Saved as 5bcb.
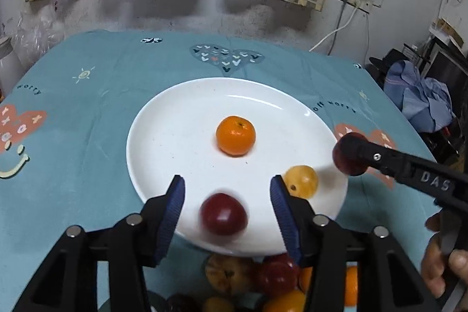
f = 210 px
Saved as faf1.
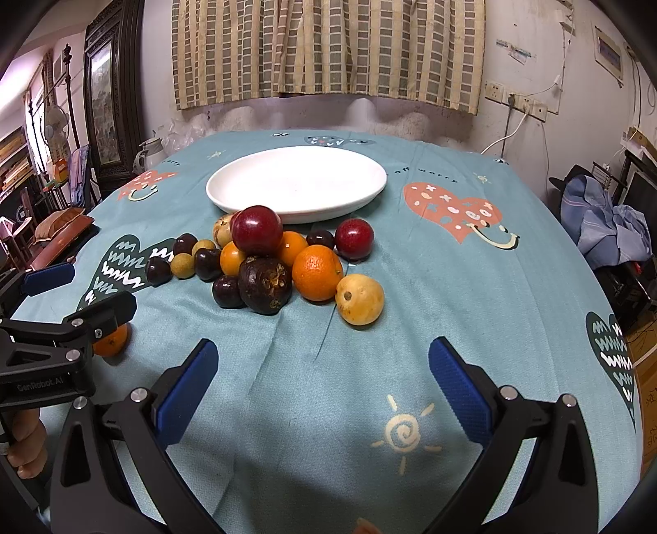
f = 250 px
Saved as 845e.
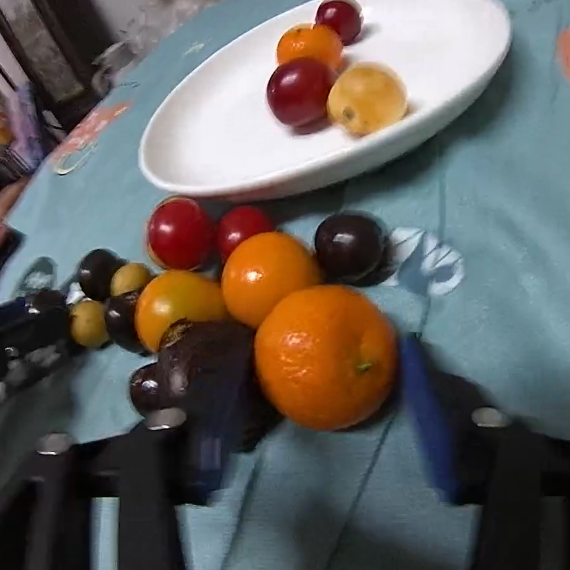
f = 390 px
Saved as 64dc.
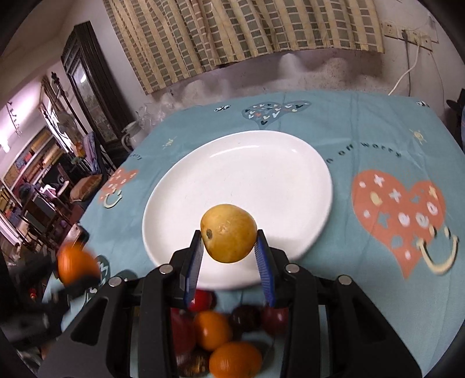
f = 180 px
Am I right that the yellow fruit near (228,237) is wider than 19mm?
yes
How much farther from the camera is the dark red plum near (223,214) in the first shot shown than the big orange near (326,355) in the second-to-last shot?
51mm
